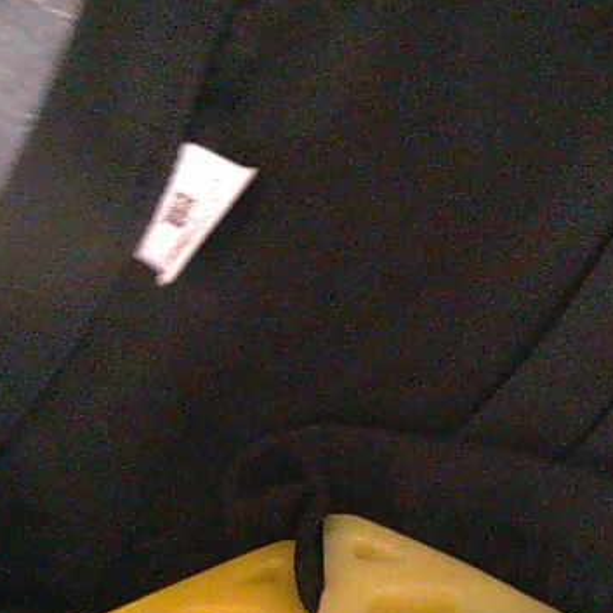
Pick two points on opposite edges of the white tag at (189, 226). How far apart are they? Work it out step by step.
Actual size ≈ 2.1 cm
Edges: (166, 283), (219, 156)
Apparent size = √((219 − 166)² + (283 − 156)²) = 138 px
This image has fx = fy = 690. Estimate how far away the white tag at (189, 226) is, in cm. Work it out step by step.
Depth = focal length × actual size / apparent size = 690 × 2.1 / 138 = 10.5 cm
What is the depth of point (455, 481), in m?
0.105
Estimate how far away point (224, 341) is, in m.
0.105
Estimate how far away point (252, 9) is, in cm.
10.2
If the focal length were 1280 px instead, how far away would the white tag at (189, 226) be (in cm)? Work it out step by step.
Depth = focal length × actual size / apparent size = 1280 × 2.1 / 138 = 19.5 cm
